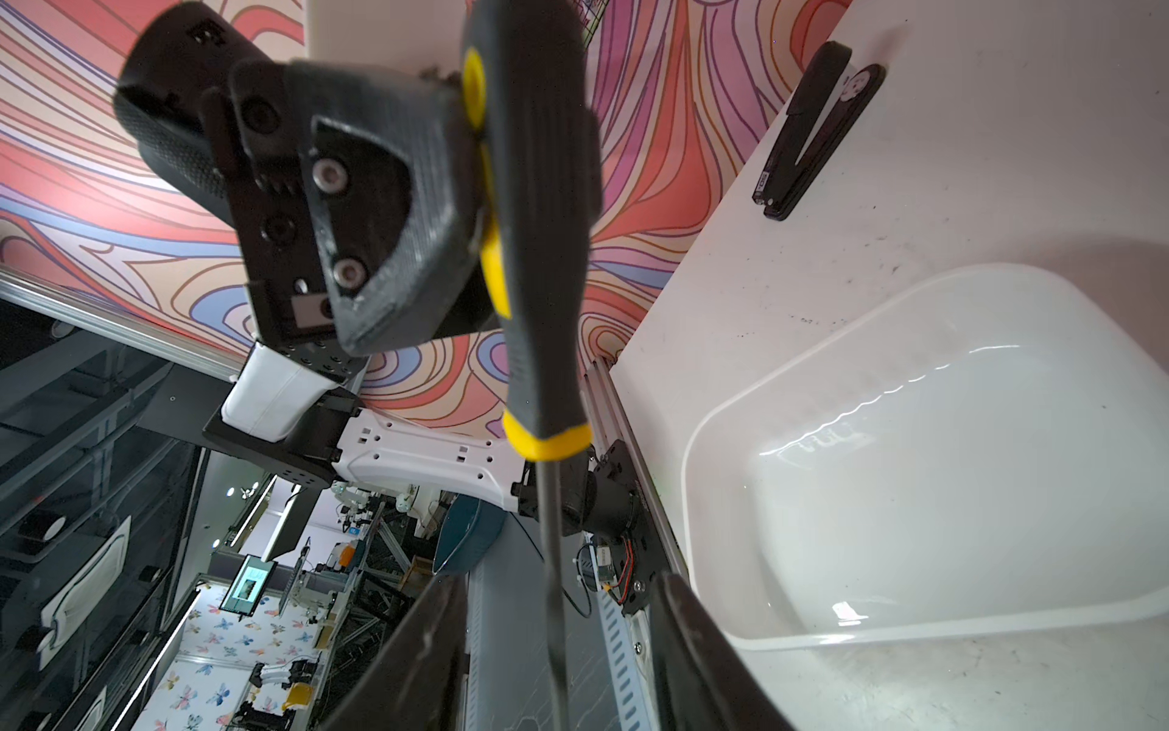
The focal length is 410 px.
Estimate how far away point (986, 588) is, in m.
0.216
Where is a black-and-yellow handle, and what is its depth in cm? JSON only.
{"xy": [530, 113], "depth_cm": 5.9}
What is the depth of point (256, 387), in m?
0.334
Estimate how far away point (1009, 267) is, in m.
0.218
